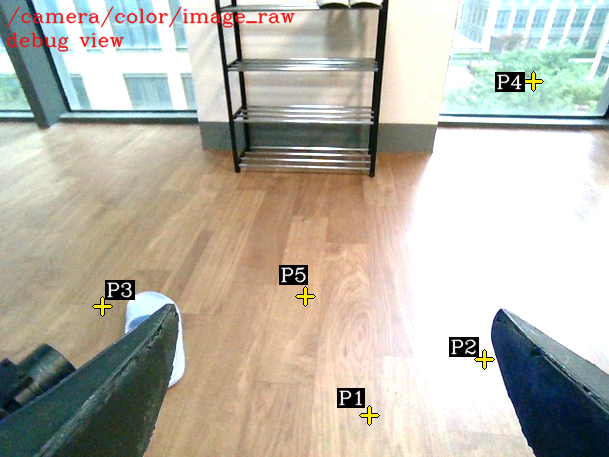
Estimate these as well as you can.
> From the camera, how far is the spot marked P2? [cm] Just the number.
69
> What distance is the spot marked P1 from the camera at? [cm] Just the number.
60
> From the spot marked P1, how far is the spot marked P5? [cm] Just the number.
29
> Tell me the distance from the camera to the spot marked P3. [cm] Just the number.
81
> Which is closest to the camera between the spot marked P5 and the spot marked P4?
spot marked P5
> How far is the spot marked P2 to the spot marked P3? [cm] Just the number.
78
